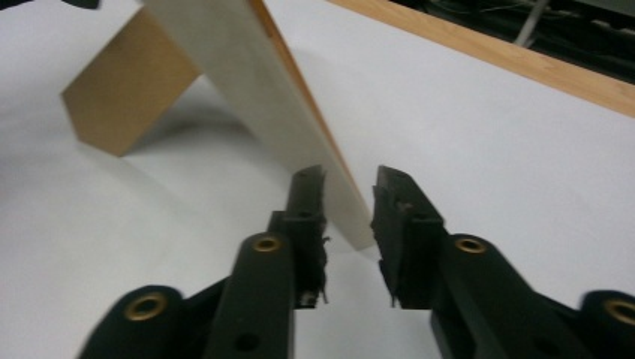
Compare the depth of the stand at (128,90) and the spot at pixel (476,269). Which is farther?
The stand at (128,90).
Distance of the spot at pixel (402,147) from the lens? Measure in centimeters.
26.6 centimeters.
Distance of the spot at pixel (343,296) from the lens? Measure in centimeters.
19.1 centimeters.
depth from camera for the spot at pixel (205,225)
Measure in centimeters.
22.1 centimeters.
